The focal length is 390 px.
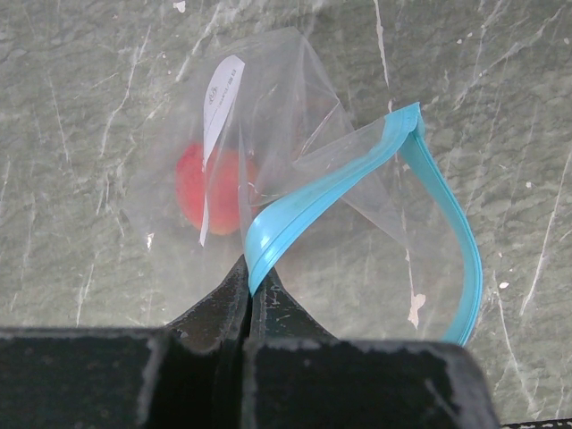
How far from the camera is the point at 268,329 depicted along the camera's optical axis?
0.080m

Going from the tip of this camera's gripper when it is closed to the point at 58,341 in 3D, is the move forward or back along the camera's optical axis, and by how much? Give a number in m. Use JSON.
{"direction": "back", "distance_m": 0.116}

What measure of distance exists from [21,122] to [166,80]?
0.493 feet

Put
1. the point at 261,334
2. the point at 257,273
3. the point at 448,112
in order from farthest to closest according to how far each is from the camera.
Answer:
the point at 448,112, the point at 257,273, the point at 261,334

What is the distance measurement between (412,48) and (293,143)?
0.451 ft

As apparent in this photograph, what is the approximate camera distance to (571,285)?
0.360 m

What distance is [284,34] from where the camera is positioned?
355 mm

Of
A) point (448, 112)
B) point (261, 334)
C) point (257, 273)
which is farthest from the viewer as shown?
point (448, 112)

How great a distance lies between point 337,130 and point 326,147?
0.019 metres

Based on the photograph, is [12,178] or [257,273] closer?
[257,273]

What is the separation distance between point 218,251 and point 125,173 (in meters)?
0.117

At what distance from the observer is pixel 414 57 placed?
1.161 feet

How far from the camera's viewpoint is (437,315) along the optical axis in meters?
0.364

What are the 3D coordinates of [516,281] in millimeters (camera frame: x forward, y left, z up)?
(361, -213, -62)

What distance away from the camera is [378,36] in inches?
13.92

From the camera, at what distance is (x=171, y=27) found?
1.174 feet

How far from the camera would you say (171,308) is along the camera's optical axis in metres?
0.371

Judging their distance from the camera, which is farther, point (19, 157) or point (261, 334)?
point (19, 157)

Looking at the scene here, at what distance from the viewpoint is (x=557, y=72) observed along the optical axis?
1.152 feet

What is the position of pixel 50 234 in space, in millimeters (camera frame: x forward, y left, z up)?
(371, 233, -20)

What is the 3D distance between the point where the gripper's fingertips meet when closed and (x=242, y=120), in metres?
0.235

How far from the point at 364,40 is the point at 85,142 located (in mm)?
280

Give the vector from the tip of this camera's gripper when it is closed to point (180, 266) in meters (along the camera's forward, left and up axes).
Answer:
(0.220, 0.090, -0.032)

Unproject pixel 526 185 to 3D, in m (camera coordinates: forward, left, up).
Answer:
(0.357, -0.219, 0.026)

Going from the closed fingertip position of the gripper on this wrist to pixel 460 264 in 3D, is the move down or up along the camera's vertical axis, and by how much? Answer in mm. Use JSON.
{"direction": "down", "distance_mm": 29}

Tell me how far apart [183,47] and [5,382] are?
377mm

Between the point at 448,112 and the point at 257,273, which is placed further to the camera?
the point at 448,112
